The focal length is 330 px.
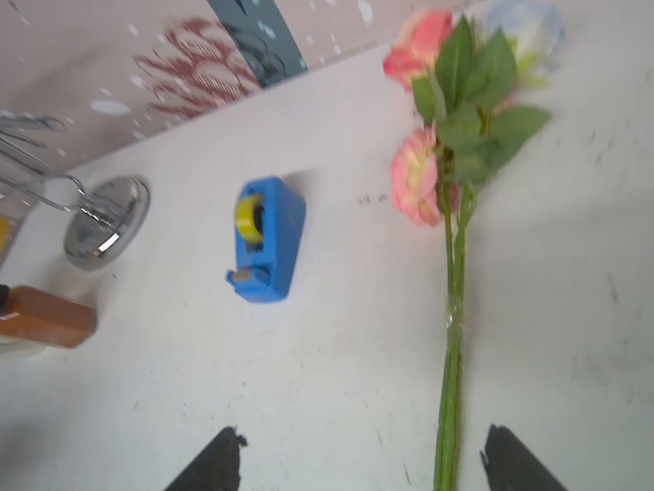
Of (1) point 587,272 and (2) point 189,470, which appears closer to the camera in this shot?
(2) point 189,470

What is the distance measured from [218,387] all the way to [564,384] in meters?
0.299

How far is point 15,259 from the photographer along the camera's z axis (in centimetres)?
65.4

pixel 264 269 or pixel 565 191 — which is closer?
pixel 565 191

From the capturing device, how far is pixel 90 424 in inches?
15.40

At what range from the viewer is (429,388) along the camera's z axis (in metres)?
0.244

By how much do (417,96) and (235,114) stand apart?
0.337 metres

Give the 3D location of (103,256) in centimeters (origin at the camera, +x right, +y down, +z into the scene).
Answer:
(-31.6, 1.6, 51.2)

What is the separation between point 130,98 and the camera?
62.7cm

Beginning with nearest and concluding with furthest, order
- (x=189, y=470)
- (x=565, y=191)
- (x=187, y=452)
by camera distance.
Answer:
(x=189, y=470) → (x=565, y=191) → (x=187, y=452)

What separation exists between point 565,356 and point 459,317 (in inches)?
2.95

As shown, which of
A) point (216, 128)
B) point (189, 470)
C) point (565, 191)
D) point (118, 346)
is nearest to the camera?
point (189, 470)

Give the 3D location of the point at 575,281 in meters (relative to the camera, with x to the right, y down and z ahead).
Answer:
(0.188, 0.025, 0.227)

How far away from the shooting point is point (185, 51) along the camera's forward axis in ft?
1.802

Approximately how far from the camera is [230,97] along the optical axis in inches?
23.78

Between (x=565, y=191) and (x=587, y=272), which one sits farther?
(x=565, y=191)

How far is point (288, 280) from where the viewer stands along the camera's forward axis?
0.347 meters

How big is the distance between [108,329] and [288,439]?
0.302 meters

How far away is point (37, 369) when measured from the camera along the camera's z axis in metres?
0.480

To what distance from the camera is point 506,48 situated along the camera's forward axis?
27.0 cm

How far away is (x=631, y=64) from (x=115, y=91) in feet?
2.391

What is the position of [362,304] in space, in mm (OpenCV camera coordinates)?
(34, 51, 301)

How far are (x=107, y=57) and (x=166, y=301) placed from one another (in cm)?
39.7
